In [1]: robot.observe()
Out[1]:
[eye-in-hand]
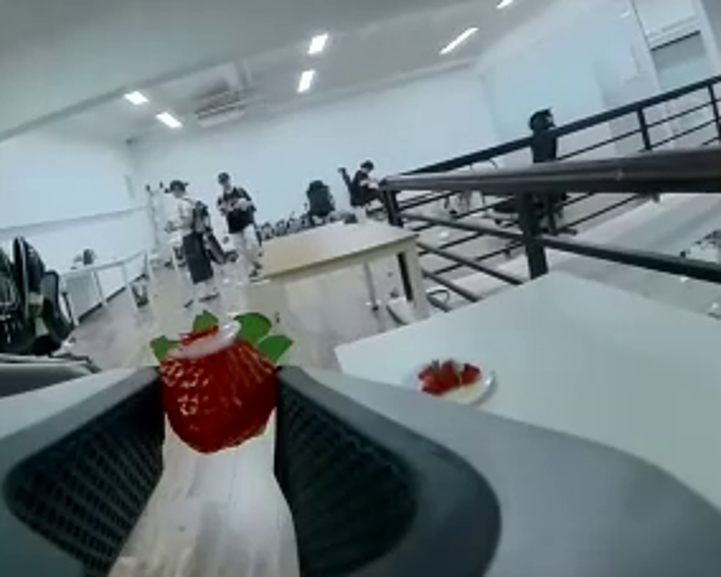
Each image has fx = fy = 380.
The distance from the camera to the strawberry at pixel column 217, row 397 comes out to 0.3 feet.
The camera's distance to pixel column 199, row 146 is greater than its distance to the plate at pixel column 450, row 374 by 13.7 feet.
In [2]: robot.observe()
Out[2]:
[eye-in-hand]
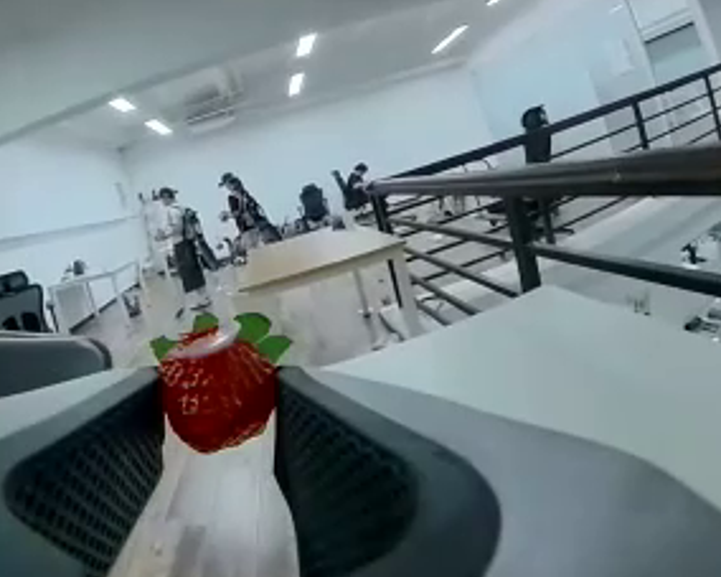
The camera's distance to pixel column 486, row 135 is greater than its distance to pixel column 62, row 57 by 13.6 feet.
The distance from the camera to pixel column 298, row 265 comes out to 6.5 feet.
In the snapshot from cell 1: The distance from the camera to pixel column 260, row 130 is 16.5 feet.
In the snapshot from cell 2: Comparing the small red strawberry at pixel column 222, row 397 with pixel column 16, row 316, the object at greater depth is pixel column 16, row 316.
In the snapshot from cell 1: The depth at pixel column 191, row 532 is 4.4 feet.
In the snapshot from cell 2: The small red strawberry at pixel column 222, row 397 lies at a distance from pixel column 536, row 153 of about 11.7 feet.
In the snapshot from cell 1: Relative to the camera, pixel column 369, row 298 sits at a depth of 10.9 feet.
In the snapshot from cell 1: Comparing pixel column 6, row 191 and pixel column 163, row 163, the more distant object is pixel column 163, row 163.
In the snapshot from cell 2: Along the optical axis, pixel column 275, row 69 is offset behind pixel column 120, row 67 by 8.4 feet.
